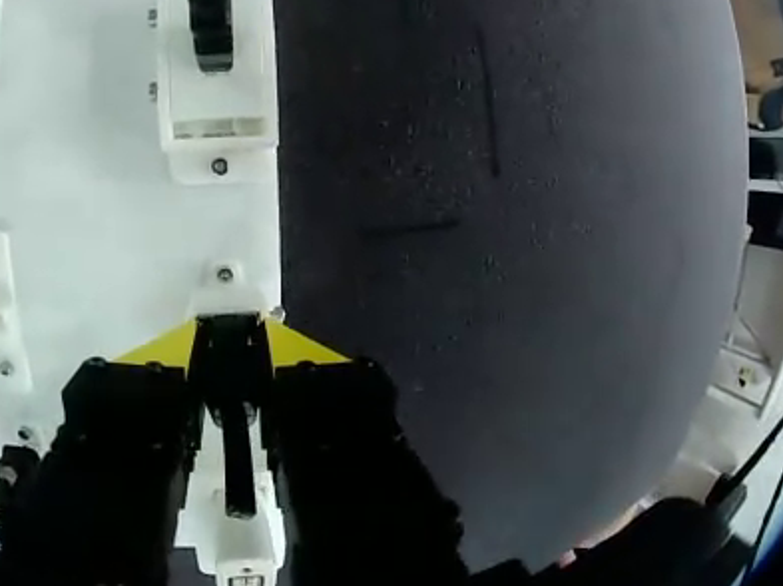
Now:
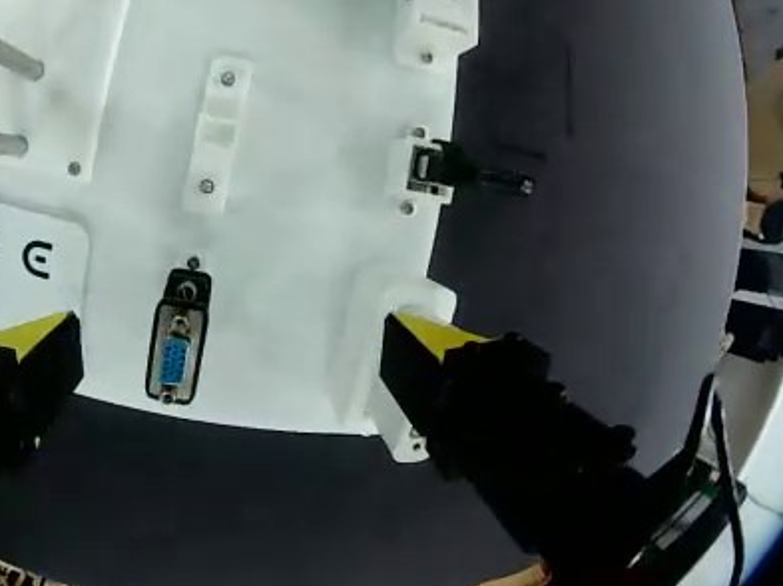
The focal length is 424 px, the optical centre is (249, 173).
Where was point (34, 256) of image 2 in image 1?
out of view
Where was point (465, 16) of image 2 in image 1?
[244, 103]
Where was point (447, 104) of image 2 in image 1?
[264, 219]
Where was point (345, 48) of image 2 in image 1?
[105, 183]
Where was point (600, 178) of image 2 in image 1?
[547, 215]
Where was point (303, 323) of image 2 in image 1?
hidden
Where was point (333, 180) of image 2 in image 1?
[132, 345]
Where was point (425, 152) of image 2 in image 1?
[216, 321]
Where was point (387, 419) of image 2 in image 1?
out of view
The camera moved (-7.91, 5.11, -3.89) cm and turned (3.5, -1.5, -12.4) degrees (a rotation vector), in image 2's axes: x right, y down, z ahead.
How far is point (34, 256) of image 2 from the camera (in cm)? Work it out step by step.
Match in image 1: out of view, so can't triangulate
Depth ≈ 15.2 cm
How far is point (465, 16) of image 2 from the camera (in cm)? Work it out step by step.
Match in image 1: (244, 103)
Lens distortion: too large to triangulate
Depth ≈ 14.3 cm
